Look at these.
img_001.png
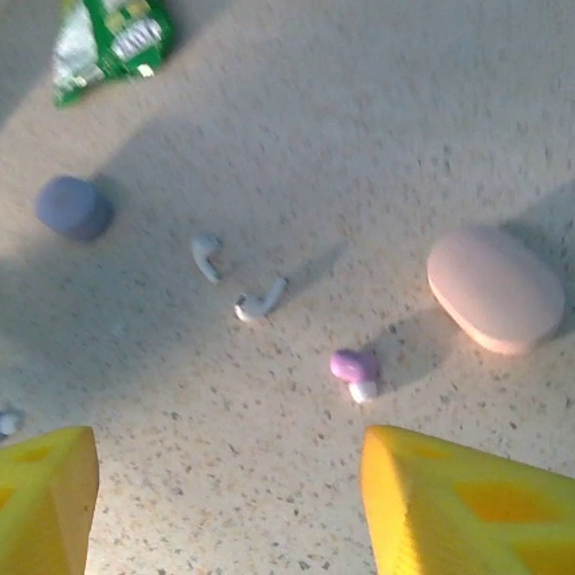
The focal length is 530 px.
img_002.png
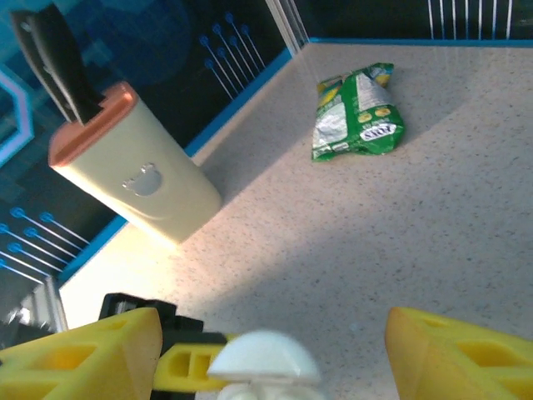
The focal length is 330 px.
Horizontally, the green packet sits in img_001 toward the left.
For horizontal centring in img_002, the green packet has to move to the left.
